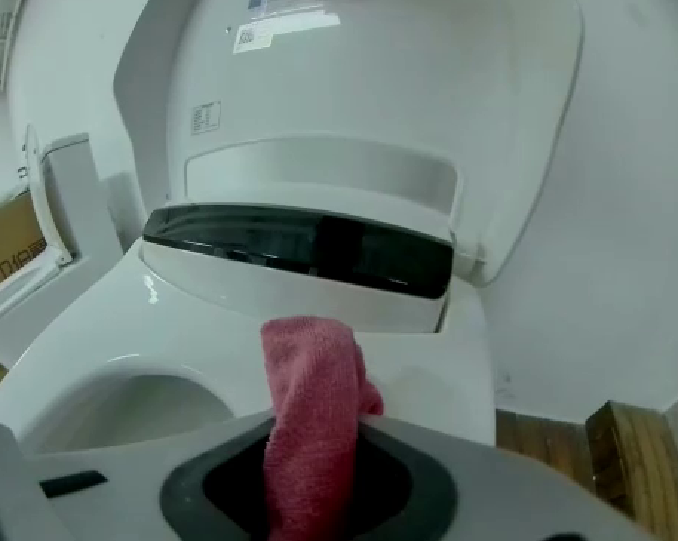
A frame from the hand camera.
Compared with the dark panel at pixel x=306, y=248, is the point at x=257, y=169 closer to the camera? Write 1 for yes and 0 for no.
0

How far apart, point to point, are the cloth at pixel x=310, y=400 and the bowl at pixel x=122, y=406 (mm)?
~319mm

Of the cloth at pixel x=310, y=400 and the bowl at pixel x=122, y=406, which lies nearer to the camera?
the cloth

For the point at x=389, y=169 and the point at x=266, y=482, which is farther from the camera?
the point at x=389, y=169

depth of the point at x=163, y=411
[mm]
~218mm

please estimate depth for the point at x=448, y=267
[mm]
~139mm

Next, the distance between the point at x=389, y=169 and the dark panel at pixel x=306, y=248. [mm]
~118mm

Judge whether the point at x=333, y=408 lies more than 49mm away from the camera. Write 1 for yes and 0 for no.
1

